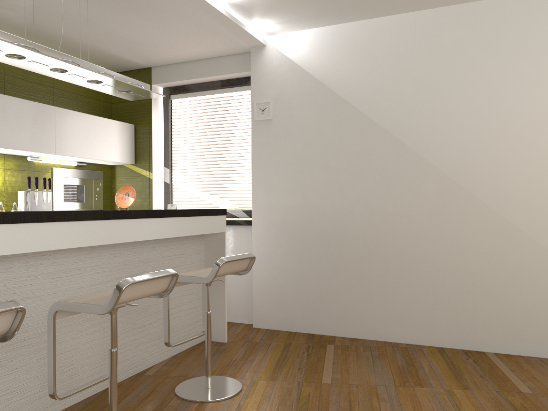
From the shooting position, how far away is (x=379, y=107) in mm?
4037

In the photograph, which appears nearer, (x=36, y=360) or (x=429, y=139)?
(x=36, y=360)

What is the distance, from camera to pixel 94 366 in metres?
2.94

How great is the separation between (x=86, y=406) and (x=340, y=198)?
2.52m

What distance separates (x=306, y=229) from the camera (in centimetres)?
430

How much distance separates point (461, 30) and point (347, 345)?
270cm

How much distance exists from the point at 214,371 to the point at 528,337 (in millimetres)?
2360

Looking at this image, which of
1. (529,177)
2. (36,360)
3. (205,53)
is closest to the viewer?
(36,360)

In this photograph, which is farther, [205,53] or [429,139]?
[205,53]

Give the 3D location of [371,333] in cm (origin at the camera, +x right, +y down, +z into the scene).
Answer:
(84, 109, 407)

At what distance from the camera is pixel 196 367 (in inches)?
134

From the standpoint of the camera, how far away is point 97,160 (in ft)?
15.6

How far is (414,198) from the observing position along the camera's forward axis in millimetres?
3925

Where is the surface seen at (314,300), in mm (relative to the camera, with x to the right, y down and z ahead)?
(368, 855, 4271)

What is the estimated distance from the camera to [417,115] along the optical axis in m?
3.92

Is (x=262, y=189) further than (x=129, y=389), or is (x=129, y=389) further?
(x=262, y=189)

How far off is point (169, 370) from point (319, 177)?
203 centimetres

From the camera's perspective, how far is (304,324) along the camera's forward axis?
431 centimetres

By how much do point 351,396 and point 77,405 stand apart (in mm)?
1616

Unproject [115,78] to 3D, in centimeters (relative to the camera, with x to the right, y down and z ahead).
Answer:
(-103, -82, 308)

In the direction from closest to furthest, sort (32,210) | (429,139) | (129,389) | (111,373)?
(111,373) → (129,389) → (429,139) → (32,210)

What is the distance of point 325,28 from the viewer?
167 inches

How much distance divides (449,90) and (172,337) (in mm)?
2940
